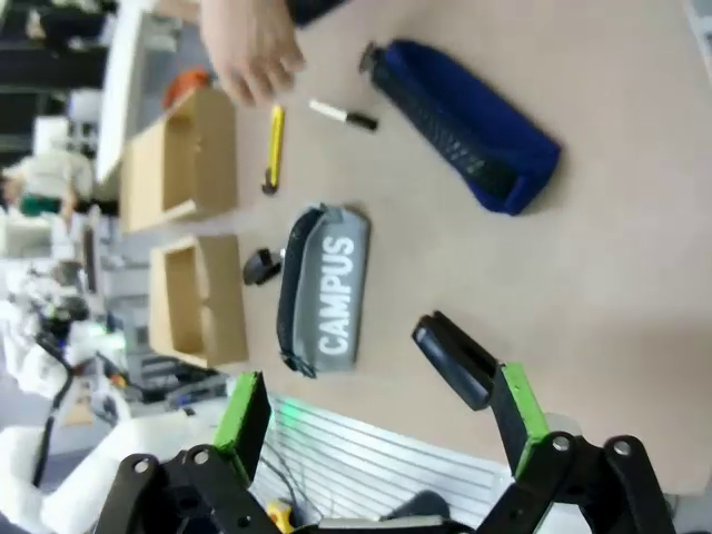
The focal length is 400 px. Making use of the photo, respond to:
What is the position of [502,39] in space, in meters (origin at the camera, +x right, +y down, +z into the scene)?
(0.150, -0.243, 0.348)

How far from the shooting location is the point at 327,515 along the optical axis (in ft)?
2.746

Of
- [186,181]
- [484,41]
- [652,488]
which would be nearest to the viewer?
[652,488]

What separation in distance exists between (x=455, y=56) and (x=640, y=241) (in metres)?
0.272

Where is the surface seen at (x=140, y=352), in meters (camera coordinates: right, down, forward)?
(-1.309, 0.460, 2.203)

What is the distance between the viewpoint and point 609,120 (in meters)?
0.288

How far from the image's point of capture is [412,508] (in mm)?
589

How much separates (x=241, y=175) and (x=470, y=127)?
19.78 inches

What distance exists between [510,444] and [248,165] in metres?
0.686

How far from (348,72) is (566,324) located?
41.7 centimetres

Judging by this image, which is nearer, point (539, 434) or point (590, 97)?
point (539, 434)

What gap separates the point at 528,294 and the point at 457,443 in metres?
0.190

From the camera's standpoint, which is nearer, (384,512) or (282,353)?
(282,353)

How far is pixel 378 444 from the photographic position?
714mm

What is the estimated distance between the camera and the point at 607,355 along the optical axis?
306 mm

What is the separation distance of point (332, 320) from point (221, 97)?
0.506 meters

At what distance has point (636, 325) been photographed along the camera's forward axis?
0.287 metres

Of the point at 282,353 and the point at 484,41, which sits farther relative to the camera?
the point at 282,353

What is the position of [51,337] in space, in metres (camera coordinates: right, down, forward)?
(-0.760, 0.153, 0.804)

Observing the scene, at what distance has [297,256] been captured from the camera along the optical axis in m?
0.473

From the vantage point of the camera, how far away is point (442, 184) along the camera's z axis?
0.421m

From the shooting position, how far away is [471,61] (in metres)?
0.378

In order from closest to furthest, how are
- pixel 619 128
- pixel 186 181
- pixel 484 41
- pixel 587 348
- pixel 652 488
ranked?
pixel 652 488 < pixel 619 128 < pixel 587 348 < pixel 484 41 < pixel 186 181
